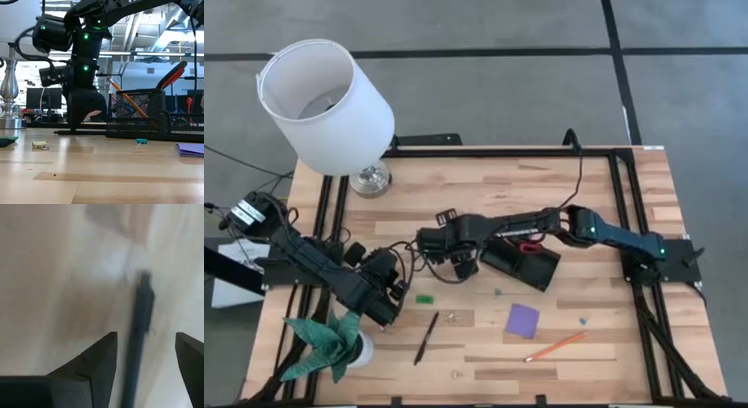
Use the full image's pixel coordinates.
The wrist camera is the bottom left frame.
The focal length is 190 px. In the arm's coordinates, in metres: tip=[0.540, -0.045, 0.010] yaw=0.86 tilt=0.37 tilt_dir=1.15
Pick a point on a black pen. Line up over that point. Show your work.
Black pen: pixel (139, 322)
Going straight down, the gripper lands at: (135, 328)
Error right in the picture ≈ 0.002 m
Error up in the picture ≈ 0.003 m
Picture right, in the arm's axes = (cos(yaw), sin(yaw)) = (cos(0.86), sin(0.86)) = (0.652, 0.758)
Picture up, in the arm's axes = (-sin(yaw), cos(yaw)) = (-0.758, 0.652)
Move = error right * picture right + error up * picture up = 0.002 * (0.652, 0.758) + 0.003 * (-0.758, 0.652) = (-0.001, 0.003) m
Target = tip + move = (0.540, -0.045) + (-0.001, 0.003) = (0.539, -0.042) m
Length of the move = sqrt((-0.001)^2 + 0.003^2) = 0.003 m
Lined up already (within 0.02 m)? 0.003 < 0.02, so yes
